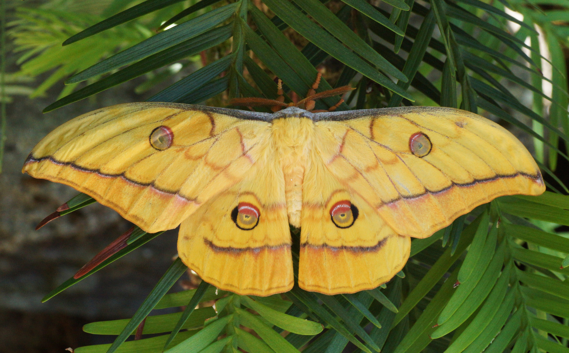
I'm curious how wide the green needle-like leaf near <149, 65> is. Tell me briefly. I'd estimate 0.3 cm.
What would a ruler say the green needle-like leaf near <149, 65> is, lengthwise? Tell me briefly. I'd put the green needle-like leaf near <149, 65> at 5.3 cm.
